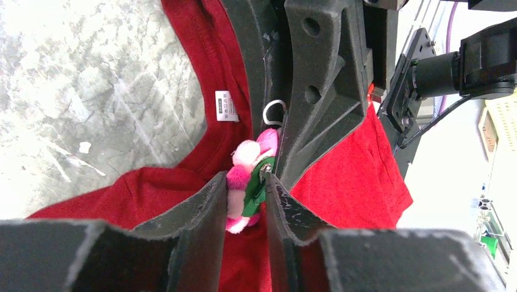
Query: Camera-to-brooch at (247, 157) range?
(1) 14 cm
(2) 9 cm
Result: (1) 14 cm
